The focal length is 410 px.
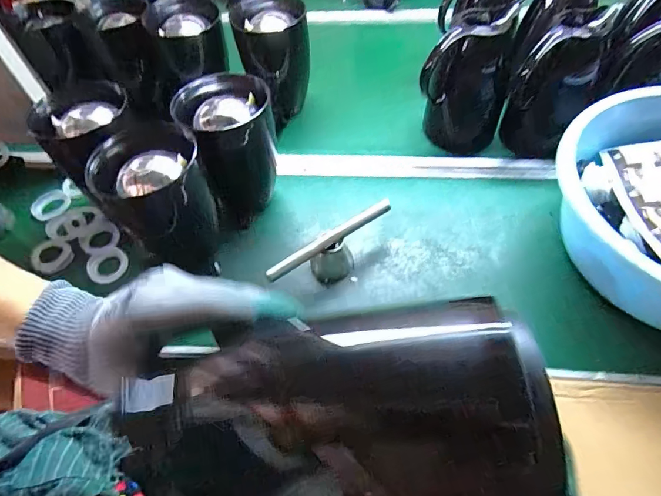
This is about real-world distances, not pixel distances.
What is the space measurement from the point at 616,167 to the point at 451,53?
0.291 m

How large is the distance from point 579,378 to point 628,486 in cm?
11.4

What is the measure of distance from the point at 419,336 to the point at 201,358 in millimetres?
124

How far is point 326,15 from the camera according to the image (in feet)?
3.589

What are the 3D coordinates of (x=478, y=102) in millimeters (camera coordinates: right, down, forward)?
(257, -253, 715)

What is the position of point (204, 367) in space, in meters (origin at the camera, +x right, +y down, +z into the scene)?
(-0.072, 0.068, 0.235)

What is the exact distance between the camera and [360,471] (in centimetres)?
19.8

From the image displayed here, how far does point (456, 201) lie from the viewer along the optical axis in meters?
0.662

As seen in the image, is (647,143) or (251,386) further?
(647,143)

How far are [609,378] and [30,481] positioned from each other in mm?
589

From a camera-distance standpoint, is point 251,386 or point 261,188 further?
point 261,188

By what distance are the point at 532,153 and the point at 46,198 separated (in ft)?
2.760

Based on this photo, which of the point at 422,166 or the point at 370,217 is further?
the point at 422,166

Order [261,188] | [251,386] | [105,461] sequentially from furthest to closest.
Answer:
[261,188], [105,461], [251,386]

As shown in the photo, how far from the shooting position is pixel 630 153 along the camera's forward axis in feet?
1.956

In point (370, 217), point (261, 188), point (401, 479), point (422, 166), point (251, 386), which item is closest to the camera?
point (401, 479)

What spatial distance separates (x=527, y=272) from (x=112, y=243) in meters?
0.627

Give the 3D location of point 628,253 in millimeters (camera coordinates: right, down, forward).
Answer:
(321, 6, 444)

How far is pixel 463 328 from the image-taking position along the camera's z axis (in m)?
0.208

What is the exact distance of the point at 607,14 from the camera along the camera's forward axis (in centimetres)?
61.0

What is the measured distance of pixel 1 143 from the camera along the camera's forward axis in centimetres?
78.6

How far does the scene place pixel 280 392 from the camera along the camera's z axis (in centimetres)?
21.8

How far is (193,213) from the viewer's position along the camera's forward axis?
624 millimetres
